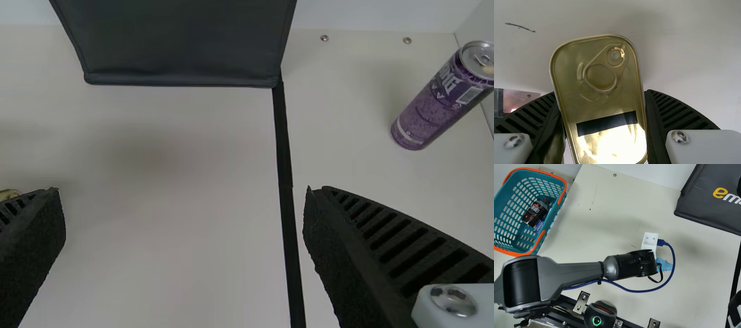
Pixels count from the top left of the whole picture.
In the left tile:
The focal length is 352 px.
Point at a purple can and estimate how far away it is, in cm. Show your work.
Position in the image: (445, 95)
Edges: (431, 79), (465, 113)
Apparent size = sqrt((465 - 431)^2 + (113 - 79)^2) = 48 px
Real size ≈ 5.7 cm
Distance = focal length * real size / apparent size = 352 * 5.7 / 48 = 41.8 cm
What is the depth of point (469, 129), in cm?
51.5
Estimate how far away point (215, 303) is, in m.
0.409
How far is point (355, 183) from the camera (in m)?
0.476
